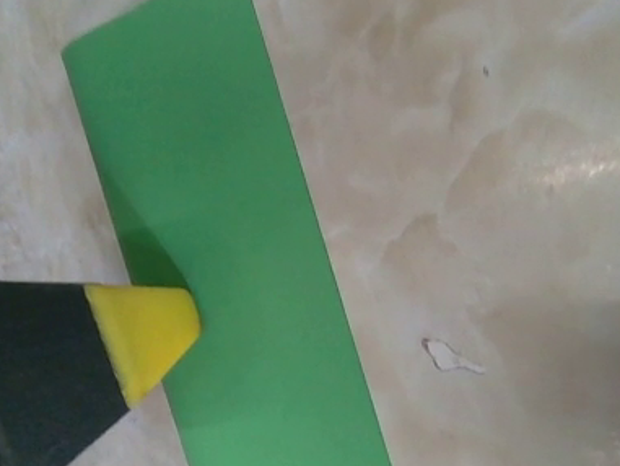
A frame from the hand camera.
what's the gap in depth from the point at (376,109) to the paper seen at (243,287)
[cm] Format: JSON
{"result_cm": 6.4}
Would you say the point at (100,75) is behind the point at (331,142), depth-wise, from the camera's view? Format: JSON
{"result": true}
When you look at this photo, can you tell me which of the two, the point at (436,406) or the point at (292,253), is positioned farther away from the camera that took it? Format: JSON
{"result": "point at (292,253)"}
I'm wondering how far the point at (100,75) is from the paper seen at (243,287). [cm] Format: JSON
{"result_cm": 10.8}
